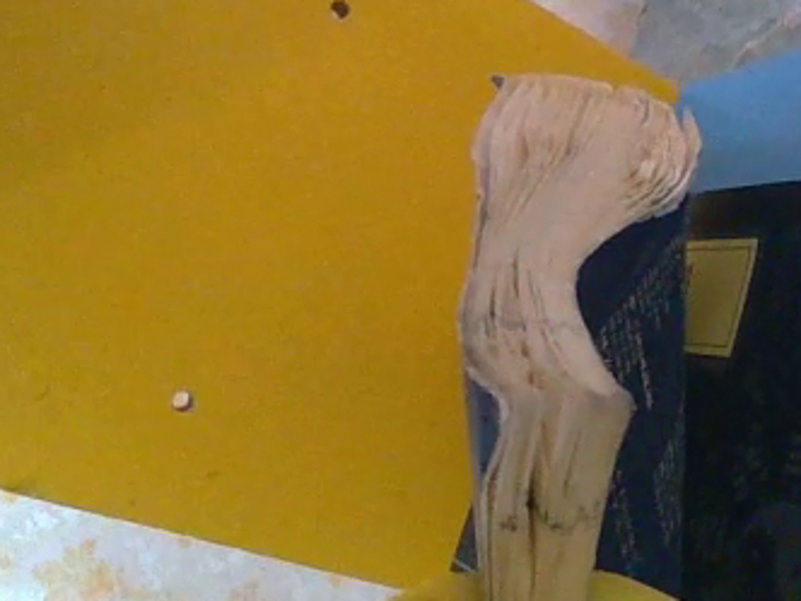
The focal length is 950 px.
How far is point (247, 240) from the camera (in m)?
0.280
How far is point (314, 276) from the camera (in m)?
0.289
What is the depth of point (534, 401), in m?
0.075
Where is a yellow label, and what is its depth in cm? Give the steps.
Position in the image: (720, 266)
Endpoints: (718, 356), (722, 240)
Apparent size = sqrt((722 - 718)^2 + (356 - 240)^2) = 116 px
Actual size: about 3.0 cm
Distance = focal length * actual size / apparent size = 950 * 3.0 / 116 = 24.6 cm
